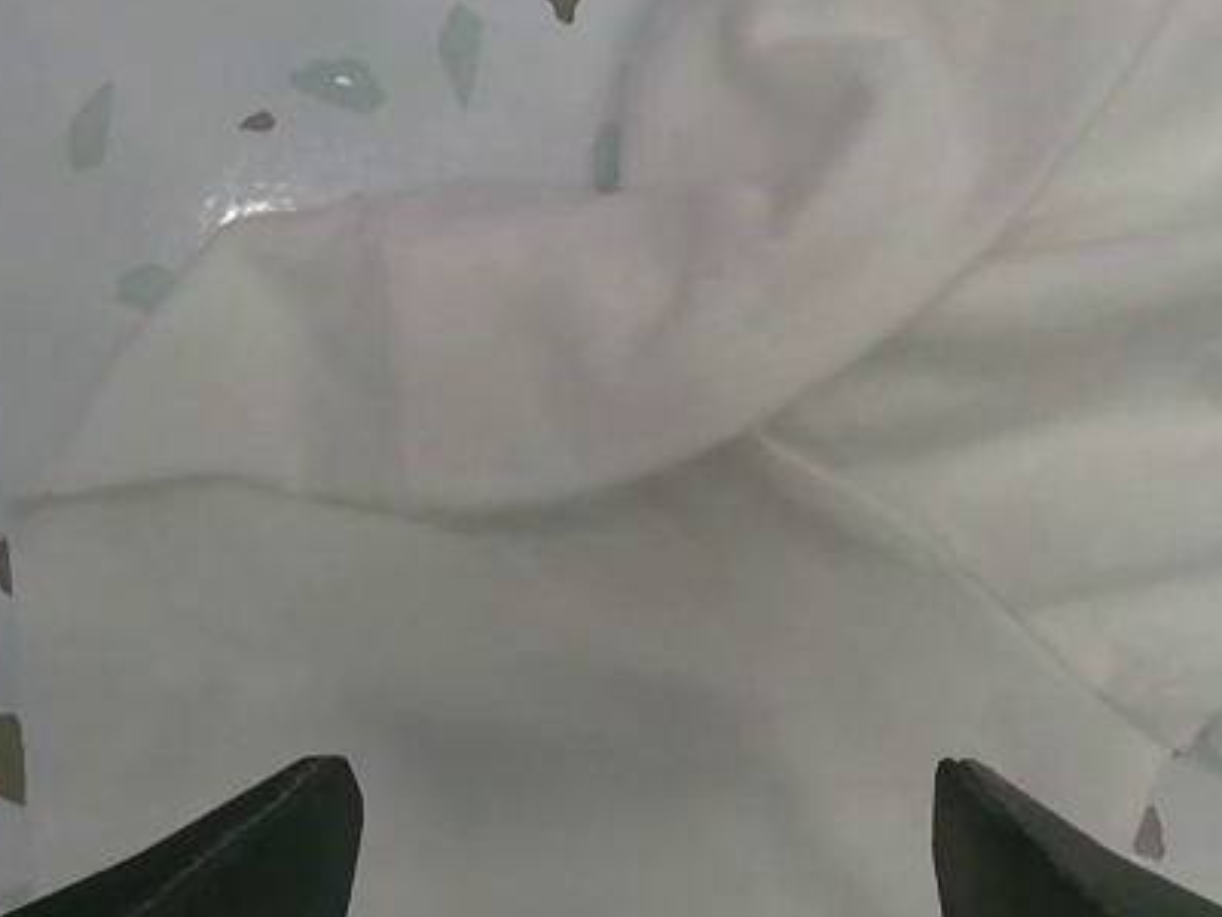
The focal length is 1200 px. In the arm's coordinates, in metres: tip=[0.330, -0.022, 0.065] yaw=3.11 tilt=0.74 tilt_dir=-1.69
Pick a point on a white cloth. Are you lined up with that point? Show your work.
White cloth: at (1098, 349)
Going straight down, the gripper lands at: (626, 696)
Offset right in the image ~ 0.081 m
Offset up in the image ~ 0.061 m
Image right, in the arm's axes = (cos(yaw), sin(yaw)) = (cos(3.11), sin(3.11)) = (-1.000, 0.032)
Image up, in the arm's axes = (-sin(yaw), cos(yaw)) = (-0.032, -1.000)
Move = offset right * image right + offset up * image up = 0.081 * (-1.000, 0.032) + 0.061 * (-0.032, -1.000) = (-0.083, -0.058) m
Goal = tip + move = (0.330, -0.022) + (-0.083, -0.058) = (0.247, -0.080) m
Distance to move = sqrt((-0.083)**2 + (-0.058)**2) = 0.101 m
Lined up (within 0.02 m)? 0.101 >= 0.02, so no
